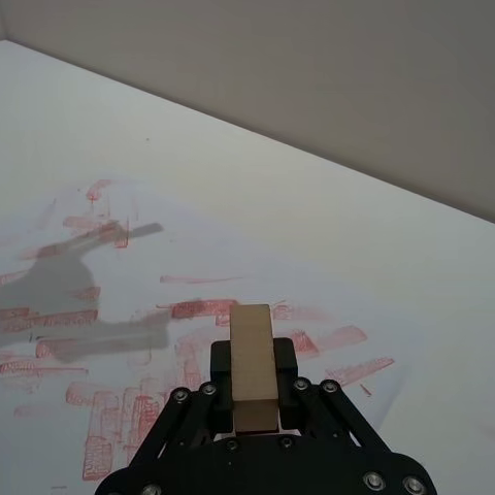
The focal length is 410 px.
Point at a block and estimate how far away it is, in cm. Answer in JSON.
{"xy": [255, 391], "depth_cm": 14.6}
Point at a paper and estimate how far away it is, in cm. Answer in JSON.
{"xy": [62, 322], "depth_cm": 23.0}
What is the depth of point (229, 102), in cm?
44.7
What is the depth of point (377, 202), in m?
0.343
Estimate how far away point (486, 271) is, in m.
0.282
